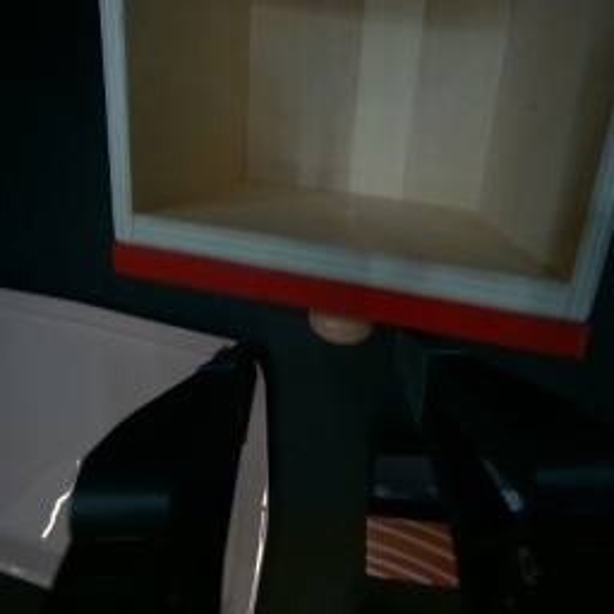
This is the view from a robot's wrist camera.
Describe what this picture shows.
A dark two-fingered gripper is near the knob of an empty, open wooden drawer with a red front, with a pale, shiny tray-like object at the left and a small orange-and-white striped item below, all against a dark surface.
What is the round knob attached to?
The round knob is on the red front of the wooden drawer.
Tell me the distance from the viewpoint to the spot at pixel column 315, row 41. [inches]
5.9 inches
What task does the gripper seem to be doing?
It seems to be opening or closing a drawer by its knob.
